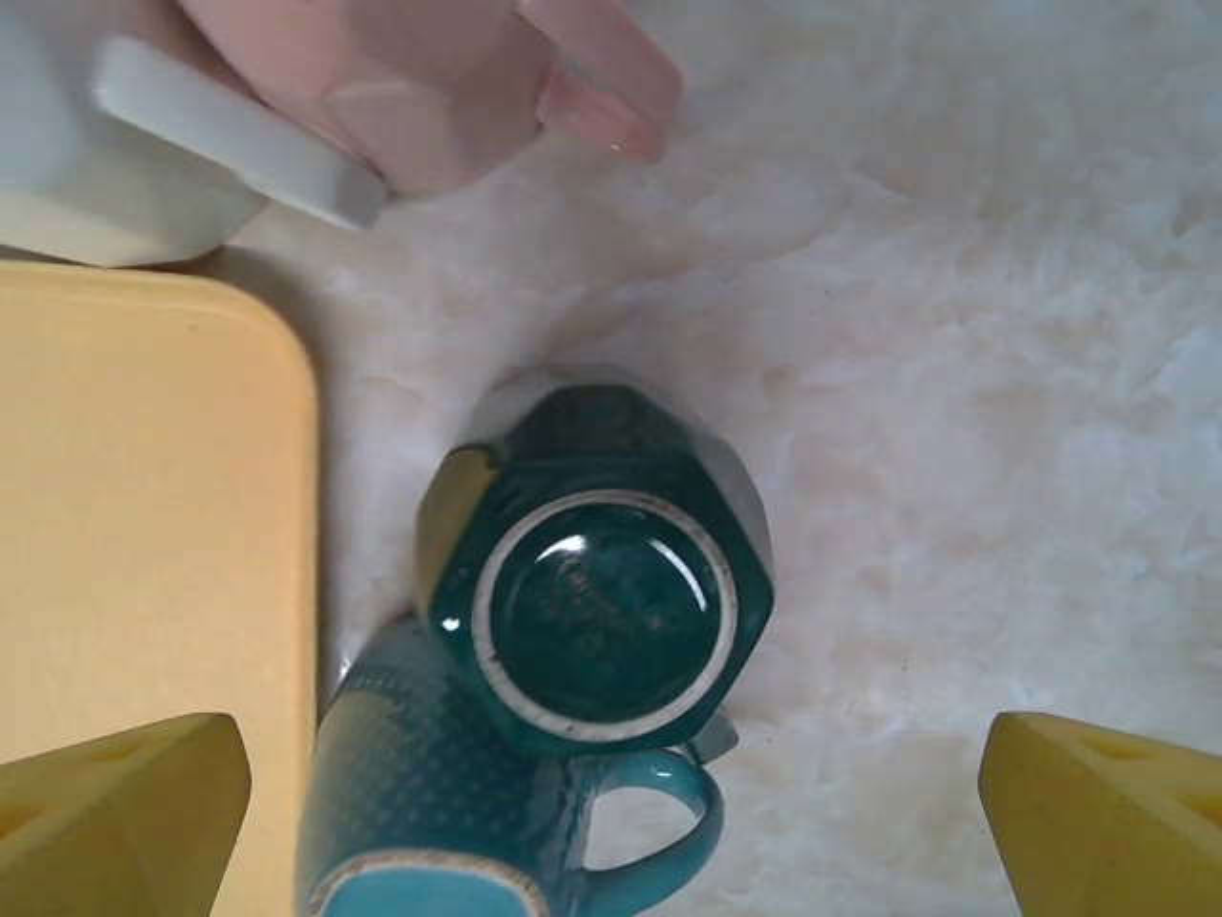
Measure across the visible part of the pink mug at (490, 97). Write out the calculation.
True size ≈ 9.1 cm
Endpoints: (260, 97), (678, 97)
Size in pixels = 678 − 260 = 418 px
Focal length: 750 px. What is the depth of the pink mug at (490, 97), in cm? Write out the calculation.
Distance from the camera = focal length × true size ÷ size in pixels = 750 × 9.1 ÷ 418 = 16.3 cm
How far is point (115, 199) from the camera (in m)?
0.16
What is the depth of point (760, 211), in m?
0.23
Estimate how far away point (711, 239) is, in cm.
23.3
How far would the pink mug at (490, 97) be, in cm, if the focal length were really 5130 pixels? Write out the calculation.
Distance from the camera = focal length × true size ÷ size in pixels = 5130 × 9.1 ÷ 418 = 111.7 cm
